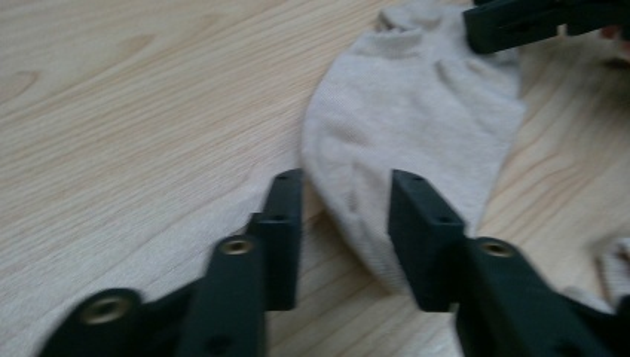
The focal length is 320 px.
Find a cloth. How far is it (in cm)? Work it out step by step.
Pixel: (416, 107)
Opposite edges: (335, 60), (485, 201)
Span in pixels = sqrt((485 - 335)^2 + (201 - 60)^2) = 206 px
Actual span ≈ 9.2 cm
Distance = focal length * actual span / span in pixels = 320 * 9.2 / 206 = 14.3 cm
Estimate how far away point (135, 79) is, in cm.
14.5
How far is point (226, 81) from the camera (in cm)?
15.0
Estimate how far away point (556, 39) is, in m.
0.20
